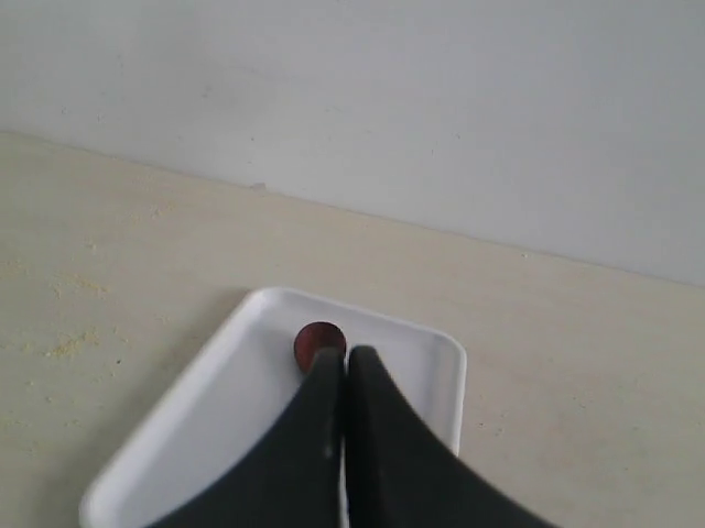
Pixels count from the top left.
**Question:** Pixel (284, 223) — depth?
**Answer:** About 63.1 centimetres

**Question:** Pixel (34, 392) — depth?
**Answer:** About 36.8 centimetres

**Question:** Pixel (111, 360) — depth?
**Answer:** About 40.3 centimetres

**Question:** Pixel (538, 101) — depth?
**Answer:** About 57.7 centimetres

**Question:** Pixel (160, 90) — depth?
**Answer:** About 65.9 centimetres

**Question:** Pixel (343, 174) — depth?
**Answer:** About 66.5 centimetres

